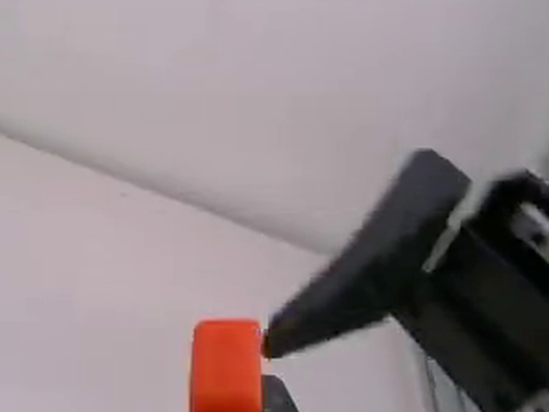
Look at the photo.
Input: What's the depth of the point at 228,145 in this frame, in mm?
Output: 988 mm.
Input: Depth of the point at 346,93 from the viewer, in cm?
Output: That's 94.6 cm.
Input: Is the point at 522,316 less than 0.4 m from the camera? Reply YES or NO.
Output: YES.
